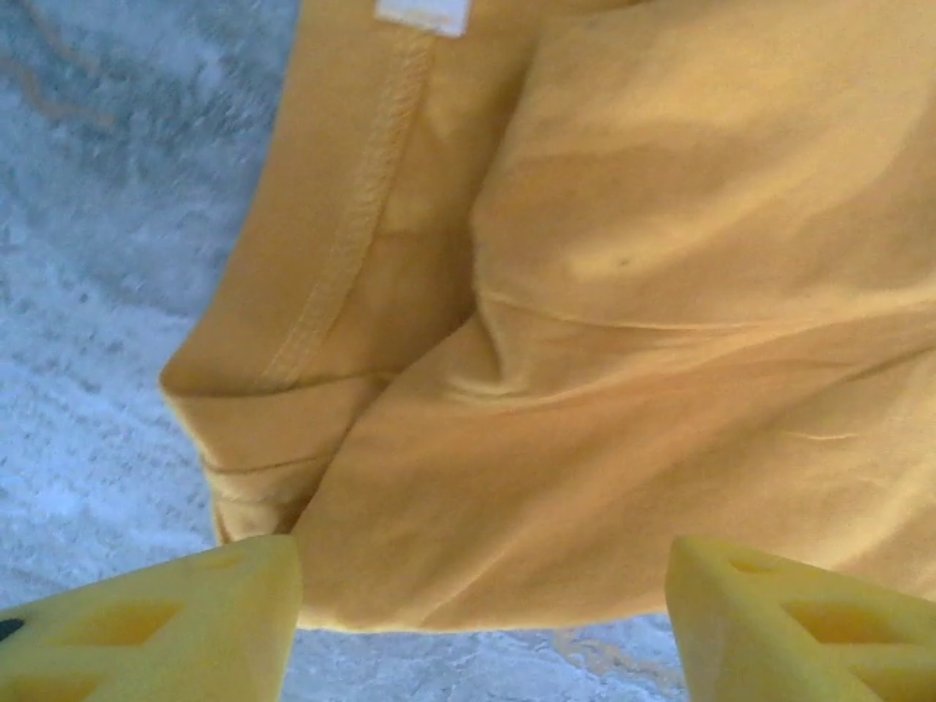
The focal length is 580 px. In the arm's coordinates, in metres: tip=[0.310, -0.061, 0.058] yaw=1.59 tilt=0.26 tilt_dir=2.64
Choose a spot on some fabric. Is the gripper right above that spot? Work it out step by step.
Fabric: at (576, 293)
Where the gripper would land: (462, 476)
Offset right in the image ≈ 0.023 m
Offset up in the image ≈ 0.041 m
Image right, in the arm's axes = (cos(yaw), sin(yaw)) = (cos(1.59), sin(1.59)) = (-0.019, 1.000)
Image up, in the arm's axes = (-sin(yaw), cos(yaw)) = (-1.000, -0.019)
Move = offset right × image right + offset up × image up = 0.023 × (-0.019, 1.000) + 0.041 × (-1.000, -0.019) = (-0.041, 0.022) m
Goal = tip + move = (0.310, -0.061) + (-0.041, 0.022) = (0.269, -0.039) m
Distance to move = √((-0.041)² + 0.022²) = 0.047 m
Lined up (within 0.02 m)? 0.047 ≥ 0.02, so no
